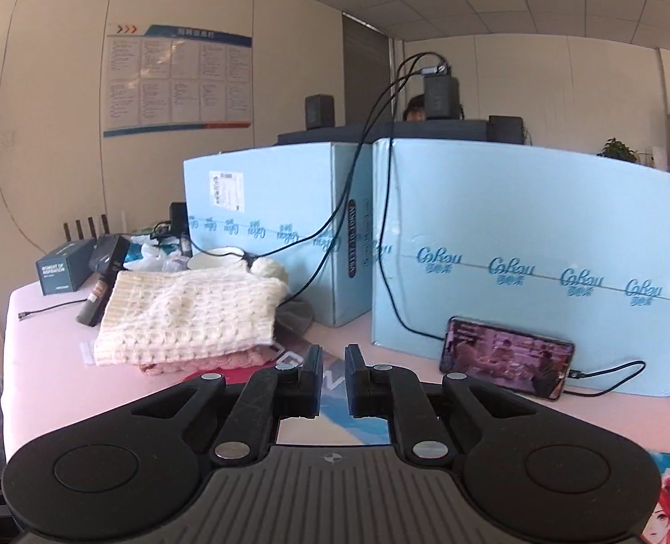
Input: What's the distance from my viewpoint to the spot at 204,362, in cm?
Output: 41.4 cm
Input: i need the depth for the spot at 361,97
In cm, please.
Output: 361.7 cm
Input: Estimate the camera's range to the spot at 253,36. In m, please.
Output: 2.290 m
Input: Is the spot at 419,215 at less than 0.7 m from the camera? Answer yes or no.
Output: yes
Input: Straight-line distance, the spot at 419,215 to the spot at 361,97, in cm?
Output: 381.5 cm
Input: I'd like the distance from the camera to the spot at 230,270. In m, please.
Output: 0.471 m
